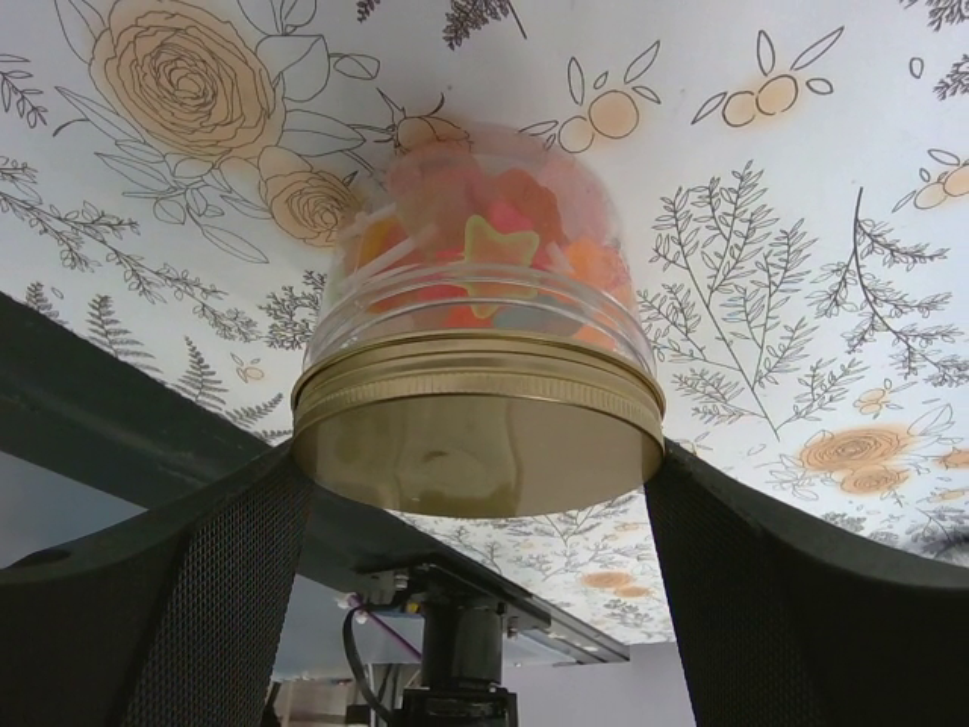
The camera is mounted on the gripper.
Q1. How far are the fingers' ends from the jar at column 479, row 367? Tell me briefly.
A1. Roughly 5 cm.

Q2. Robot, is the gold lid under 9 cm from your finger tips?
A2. Yes.

